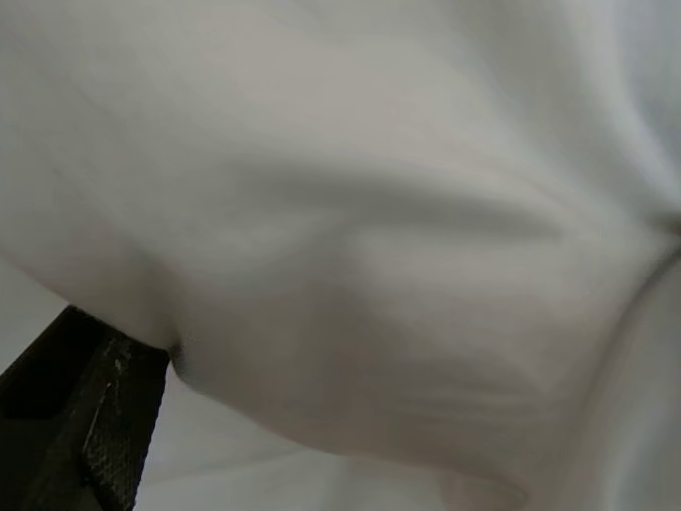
Q1. If I'm looking through this camera, how far away is pixel 166,477?
A1. Approximately 161 millimeters.

Q2. Estimate the real-world distance between pixel 191,478 and pixel 278,488.
A2. Approximately 22 millimeters.

Q3. Checking: how far is pixel 6,308 from my camera right now?
A3. Approximately 157 millimeters.

Q4. Tell me if pixel 182,478 is nearer to the camera than 79 millimeters. Reply YES or NO.
A4. NO.

Q5. Guess how far pixel 191,476 is from the lens.
A5. Approximately 162 millimeters.

